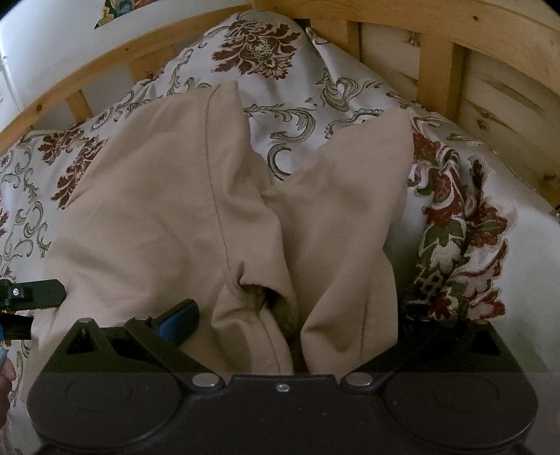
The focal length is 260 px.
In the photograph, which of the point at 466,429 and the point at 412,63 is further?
the point at 412,63

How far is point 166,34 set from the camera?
1.383 feet

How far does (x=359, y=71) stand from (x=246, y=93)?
159 millimetres

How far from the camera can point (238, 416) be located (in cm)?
4.4

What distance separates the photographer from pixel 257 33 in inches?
13.87

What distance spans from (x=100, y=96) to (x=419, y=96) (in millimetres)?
694

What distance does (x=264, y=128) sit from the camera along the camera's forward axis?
278 millimetres

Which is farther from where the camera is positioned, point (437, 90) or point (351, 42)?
point (351, 42)

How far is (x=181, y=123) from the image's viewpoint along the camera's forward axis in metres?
0.205

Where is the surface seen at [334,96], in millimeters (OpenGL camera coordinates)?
(63, 186, -293)

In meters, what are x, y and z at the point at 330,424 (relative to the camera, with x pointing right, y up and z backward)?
(0.009, -0.036, -0.042)

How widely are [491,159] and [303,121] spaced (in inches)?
8.25

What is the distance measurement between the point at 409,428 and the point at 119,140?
28.3 centimetres

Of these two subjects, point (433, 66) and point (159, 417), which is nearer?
point (159, 417)

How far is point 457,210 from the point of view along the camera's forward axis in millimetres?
106

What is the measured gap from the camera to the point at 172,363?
6.0 cm

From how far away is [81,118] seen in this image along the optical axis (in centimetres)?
46.7

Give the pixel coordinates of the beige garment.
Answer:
(168, 210)
